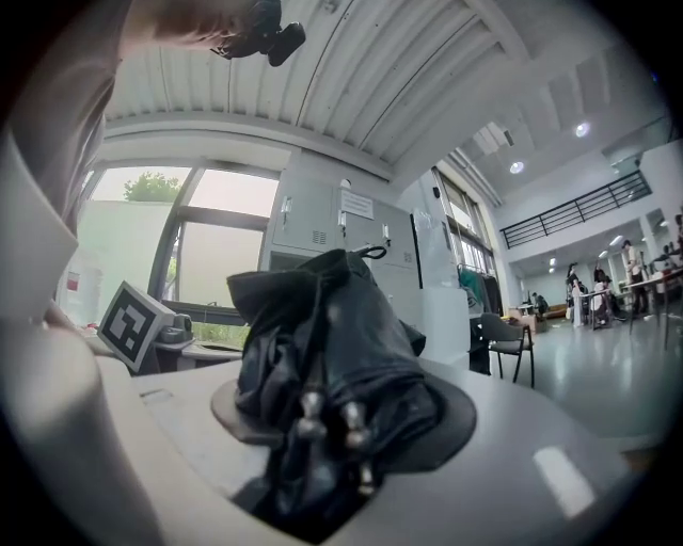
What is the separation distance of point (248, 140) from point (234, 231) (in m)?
0.908

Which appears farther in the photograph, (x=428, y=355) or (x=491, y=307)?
(x=491, y=307)

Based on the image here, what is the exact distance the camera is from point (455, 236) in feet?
9.413

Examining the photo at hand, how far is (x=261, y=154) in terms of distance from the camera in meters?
1.309

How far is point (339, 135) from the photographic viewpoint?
145.8 centimetres

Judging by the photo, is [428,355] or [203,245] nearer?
[428,355]

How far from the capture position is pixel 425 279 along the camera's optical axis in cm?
106.0

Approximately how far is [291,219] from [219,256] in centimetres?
94.0

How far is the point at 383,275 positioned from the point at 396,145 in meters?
1.679

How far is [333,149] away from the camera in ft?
4.753

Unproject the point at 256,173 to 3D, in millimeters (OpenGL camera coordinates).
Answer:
(-915, 1062, -1451)

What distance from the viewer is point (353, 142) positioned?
154.3 centimetres

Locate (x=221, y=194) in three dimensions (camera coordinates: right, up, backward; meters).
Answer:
(-1.189, 0.767, -1.280)

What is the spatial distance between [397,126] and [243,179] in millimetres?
1716

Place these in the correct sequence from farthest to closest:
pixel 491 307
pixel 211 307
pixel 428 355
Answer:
pixel 491 307, pixel 211 307, pixel 428 355

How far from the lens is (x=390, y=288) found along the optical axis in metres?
0.869

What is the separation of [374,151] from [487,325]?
2302 mm

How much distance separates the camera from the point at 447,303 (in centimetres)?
101.9

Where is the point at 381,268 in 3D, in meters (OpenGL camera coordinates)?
(0.217, 0.022, -0.875)

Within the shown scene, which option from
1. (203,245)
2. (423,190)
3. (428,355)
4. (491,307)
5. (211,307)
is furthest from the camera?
(423,190)

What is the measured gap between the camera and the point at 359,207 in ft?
2.983

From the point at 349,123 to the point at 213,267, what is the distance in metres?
1.896

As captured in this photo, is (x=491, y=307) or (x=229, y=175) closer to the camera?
(x=229, y=175)
